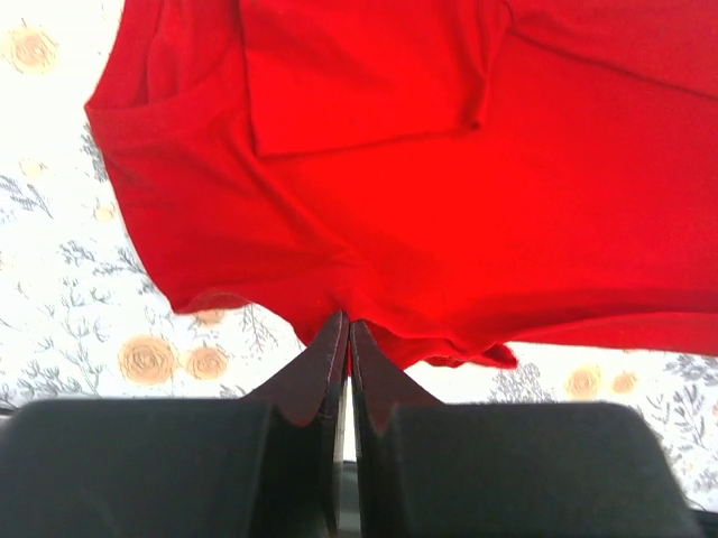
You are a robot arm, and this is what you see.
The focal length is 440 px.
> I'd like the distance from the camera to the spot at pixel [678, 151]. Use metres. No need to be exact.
Approximately 0.34 metres.
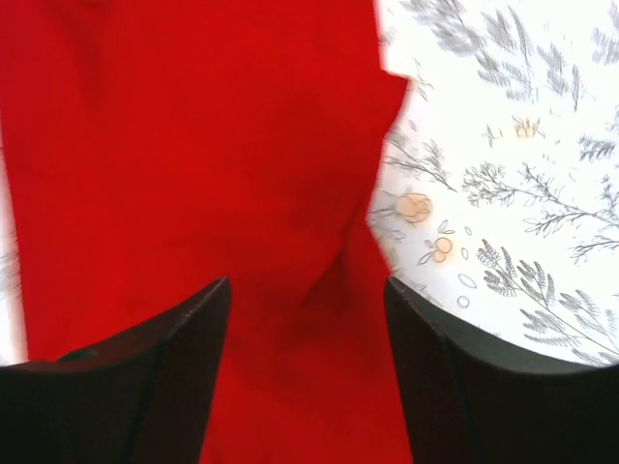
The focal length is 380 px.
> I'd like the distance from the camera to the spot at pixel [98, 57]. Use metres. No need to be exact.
Approximately 0.21 metres.
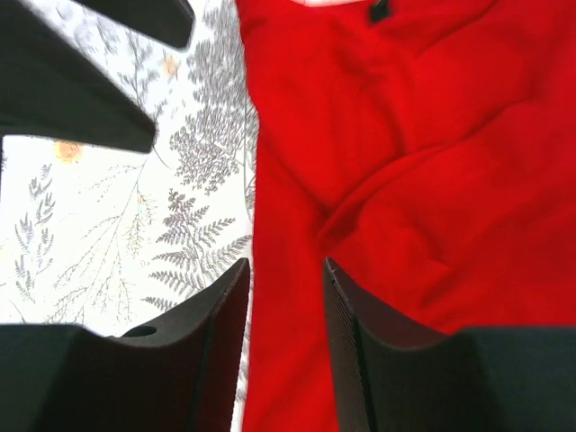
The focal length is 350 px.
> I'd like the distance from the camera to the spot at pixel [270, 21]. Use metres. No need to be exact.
Approximately 0.20 metres.
